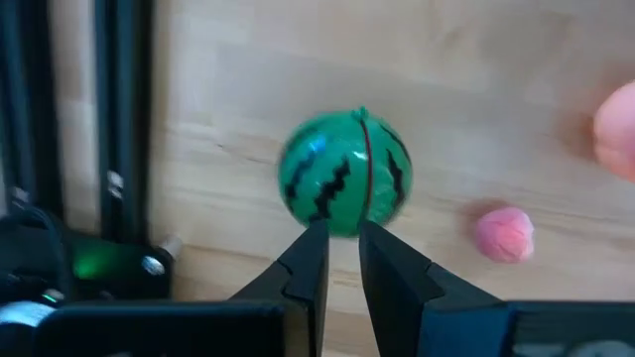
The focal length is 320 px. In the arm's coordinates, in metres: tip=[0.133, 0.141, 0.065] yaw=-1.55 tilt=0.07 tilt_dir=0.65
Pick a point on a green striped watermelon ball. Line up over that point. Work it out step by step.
Green striped watermelon ball: pixel (346, 173)
Spot straight below the gripper: (347, 208)
Offset right in the image: about -0.001 m
Offset up in the image: about 0.015 m
Image right, in the arm's axes = (cos(yaw), sin(yaw)) = (cos(-1.55), sin(-1.55)) = (0.021, -1.000)
Image up, in the arm's axes = (-sin(yaw), cos(yaw)) = (1.000, 0.021)
Move = offset right * image right + offset up * image up = -0.001 * (0.021, -1.000) + 0.015 * (1.000, 0.021) = (0.015, 0.001) m
New position = tip + move = (0.133, 0.141) + (0.015, 0.001) = (0.148, 0.142) m
Distance to move = sqrt(0.015^2 + 0.001^2) = 0.015 m
Already lined up (within 0.02 m)? 0.015 < 0.02, so yes
